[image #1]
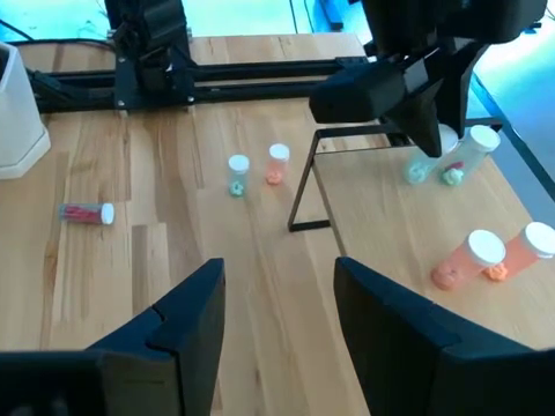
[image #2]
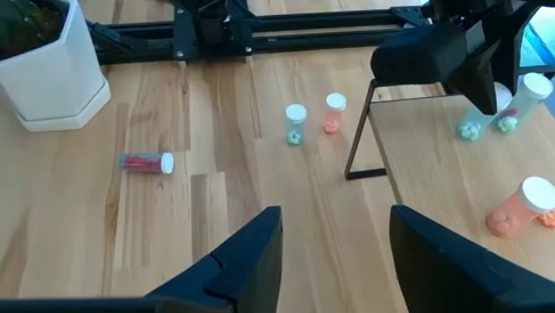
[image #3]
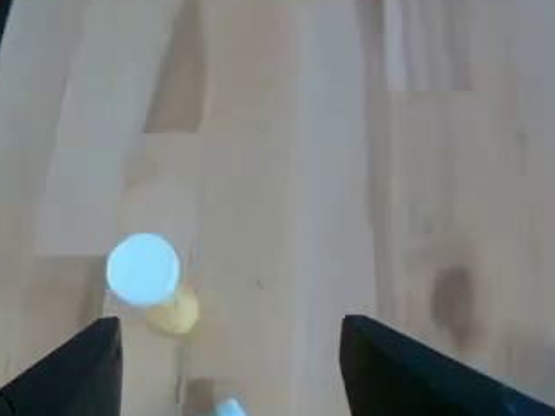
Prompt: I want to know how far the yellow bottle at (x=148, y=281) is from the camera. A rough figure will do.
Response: approximately 20 centimeters

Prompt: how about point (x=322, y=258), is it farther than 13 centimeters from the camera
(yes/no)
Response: yes

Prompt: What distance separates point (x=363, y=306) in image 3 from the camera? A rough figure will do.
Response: approximately 25 centimeters

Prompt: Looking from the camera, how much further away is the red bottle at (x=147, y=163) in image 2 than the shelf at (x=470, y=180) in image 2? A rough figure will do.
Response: approximately 16 centimeters

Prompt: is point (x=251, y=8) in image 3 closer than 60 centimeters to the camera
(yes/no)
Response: yes

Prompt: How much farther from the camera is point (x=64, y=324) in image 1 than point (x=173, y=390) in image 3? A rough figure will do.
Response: 15 centimeters

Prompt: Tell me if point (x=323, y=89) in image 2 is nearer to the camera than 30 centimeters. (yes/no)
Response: no

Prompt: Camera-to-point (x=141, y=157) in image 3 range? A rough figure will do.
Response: approximately 29 centimeters

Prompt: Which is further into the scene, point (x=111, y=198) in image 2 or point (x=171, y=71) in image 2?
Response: point (x=171, y=71) in image 2

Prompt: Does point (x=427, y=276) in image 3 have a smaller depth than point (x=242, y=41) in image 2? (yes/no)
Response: yes

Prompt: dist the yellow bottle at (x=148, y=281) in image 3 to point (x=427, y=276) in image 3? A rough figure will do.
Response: approximately 12 centimeters

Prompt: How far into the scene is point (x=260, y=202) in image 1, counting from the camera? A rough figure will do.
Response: approximately 52 centimeters

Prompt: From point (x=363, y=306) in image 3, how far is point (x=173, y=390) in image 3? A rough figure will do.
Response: approximately 9 centimeters

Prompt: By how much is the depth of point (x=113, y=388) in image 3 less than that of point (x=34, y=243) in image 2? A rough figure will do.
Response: 35 centimeters

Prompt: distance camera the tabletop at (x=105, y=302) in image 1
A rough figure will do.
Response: approximately 41 centimeters

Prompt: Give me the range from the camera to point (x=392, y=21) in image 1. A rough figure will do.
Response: approximately 28 centimeters

